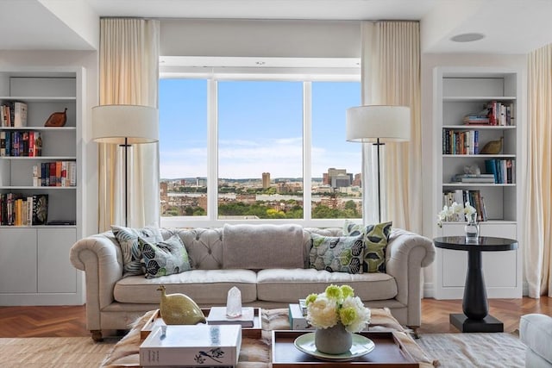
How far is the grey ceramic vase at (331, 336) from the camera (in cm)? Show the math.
Edges: (314, 338), (352, 338)
Real size: about 15.0 cm
Size in the image = 352 - 314 = 38 px
Focal length: about 530 px
Distance = focal length * real size / size in the image = 530 * 15.0 / 38 = 209.2 cm
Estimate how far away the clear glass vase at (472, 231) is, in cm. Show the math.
Edges: (471, 221), (474, 243)
Real size: about 17.2 cm
Size in the image = sqrt((474 - 471)^2 + (243 - 221)^2) = 22 px
Distance = focal length * real size / size in the image = 530 * 17.2 / 22 = 414.4 cm
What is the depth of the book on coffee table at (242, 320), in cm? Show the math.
Edges: (206, 317), (254, 317)
Real size: about 23.8 cm
Size in the image = 254 - 206 = 48 px
Distance = focal length * real size / size in the image = 530 * 23.8 / 48 = 262.8 cm
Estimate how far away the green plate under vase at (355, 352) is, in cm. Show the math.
Edges: (293, 344), (375, 346)
Real size: about 33.5 cm
Size in the image = sqrt((375 - 293)^2 + (346 - 344)^2) = 82 px
Distance = focal length * real size / size in the image = 530 * 33.5 / 82 = 216.5 cm
